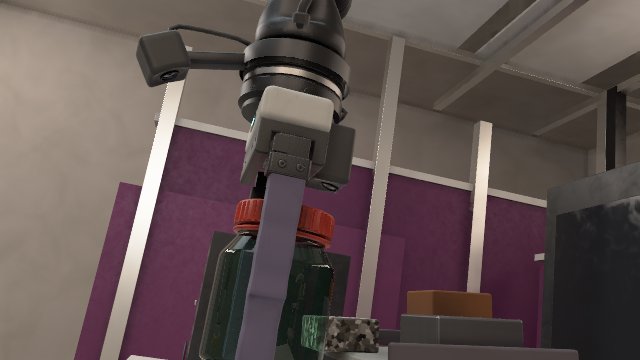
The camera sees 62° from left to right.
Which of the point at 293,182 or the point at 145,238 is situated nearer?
the point at 293,182

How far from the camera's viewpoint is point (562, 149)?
5493 millimetres

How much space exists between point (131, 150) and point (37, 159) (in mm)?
711

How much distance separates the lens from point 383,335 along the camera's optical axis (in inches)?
22.11

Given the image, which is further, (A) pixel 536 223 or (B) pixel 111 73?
(B) pixel 111 73

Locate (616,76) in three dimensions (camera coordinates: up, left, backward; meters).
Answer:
(0.790, -2.264, -4.084)

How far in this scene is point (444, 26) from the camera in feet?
11.457

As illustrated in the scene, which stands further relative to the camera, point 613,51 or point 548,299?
point 613,51

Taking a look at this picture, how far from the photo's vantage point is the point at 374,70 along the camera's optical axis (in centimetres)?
459.1

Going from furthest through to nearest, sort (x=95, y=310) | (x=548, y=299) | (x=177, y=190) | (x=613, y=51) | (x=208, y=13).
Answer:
(x=208, y=13)
(x=613, y=51)
(x=177, y=190)
(x=95, y=310)
(x=548, y=299)

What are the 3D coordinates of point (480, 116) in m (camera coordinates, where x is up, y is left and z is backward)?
(0.613, -1.550, -5.165)

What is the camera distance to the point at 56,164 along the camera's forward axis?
4.277 meters

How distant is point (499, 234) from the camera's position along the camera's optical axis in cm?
356.6

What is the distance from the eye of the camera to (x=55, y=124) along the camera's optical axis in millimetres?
4341

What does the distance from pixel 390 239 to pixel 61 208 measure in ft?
8.628

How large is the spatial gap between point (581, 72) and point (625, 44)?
42.3cm

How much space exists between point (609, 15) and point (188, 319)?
2982mm

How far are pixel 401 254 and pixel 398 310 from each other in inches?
13.48

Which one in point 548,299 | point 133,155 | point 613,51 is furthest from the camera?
point 133,155

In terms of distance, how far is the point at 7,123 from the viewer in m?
4.255

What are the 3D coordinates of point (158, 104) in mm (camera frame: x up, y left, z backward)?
(647, 1384, -4581)

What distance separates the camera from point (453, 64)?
428.7 cm

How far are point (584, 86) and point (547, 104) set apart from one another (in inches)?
29.52
